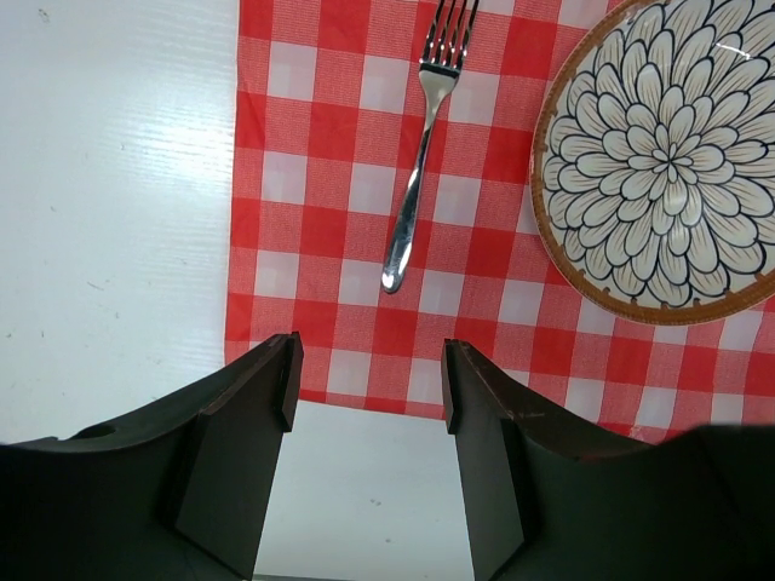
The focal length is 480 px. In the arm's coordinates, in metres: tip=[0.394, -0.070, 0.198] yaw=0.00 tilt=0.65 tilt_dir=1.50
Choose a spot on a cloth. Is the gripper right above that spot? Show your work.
Cloth: at (332, 102)
Where the gripper would land: (367, 256)
Offset right in the image ≈ -0.022 m
Offset up in the image ≈ 0.099 m
Image right, in the arm's axes = (cos(yaw), sin(yaw)) = (cos(0.00), sin(0.00)) = (1.000, 0.000)
Image up, in the arm's axes = (-sin(yaw), cos(yaw)) = (0.000, 1.000)
Move = offset right × image right + offset up × image up = -0.022 × (1.000, 0.000) + 0.099 × (0.000, 1.000) = (-0.022, 0.099) m
Target = tip + move = (0.394, -0.070) + (-0.022, 0.099) = (0.372, 0.029) m
Distance to move = √((-0.022)² + 0.099²) = 0.101 m
Lined up (within 0.02 m)? 0.101 ≥ 0.02, so no
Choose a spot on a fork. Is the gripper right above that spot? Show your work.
Fork: at (442, 59)
Where the gripper would land: (367, 256)
Offset right in the image ≈ 0.047 m
Offset up in the image ≈ 0.123 m
Image right, in the arm's axes = (cos(yaw), sin(yaw)) = (cos(0.00), sin(0.00)) = (1.000, 0.000)
Image up, in the arm's axes = (-sin(yaw), cos(yaw)) = (0.000, 1.000)
Move = offset right × image right + offset up × image up = 0.047 × (1.000, 0.000) + 0.123 × (0.000, 1.000) = (0.047, 0.123) m
Target = tip + move = (0.394, -0.070) + (0.047, 0.123) = (0.441, 0.053) m
Distance to move = √(0.047² + 0.123²) = 0.132 m
Lined up (within 0.02 m)? 0.132 ≥ 0.02, so no
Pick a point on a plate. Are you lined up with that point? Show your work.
Plate: at (652, 180)
Where the gripper would land: (367, 256)
Offset right in the image ≈ 0.187 m
Offset up in the image ≈ 0.051 m
Image right, in the arm's axes = (cos(yaw), sin(yaw)) = (cos(0.00), sin(0.00)) = (1.000, 0.000)
Image up, in the arm's axes = (-sin(yaw), cos(yaw)) = (0.000, 1.000)
Move = offset right × image right + offset up × image up = 0.187 × (1.000, 0.000) + 0.051 × (0.000, 1.000) = (0.187, 0.051) m
Target = tip + move = (0.394, -0.070) + (0.187, 0.051) = (0.581, -0.019) m
Distance to move = √(0.187² + 0.051²) = 0.194 m
Lined up (within 0.02 m)? 0.194 ≥ 0.02, so no
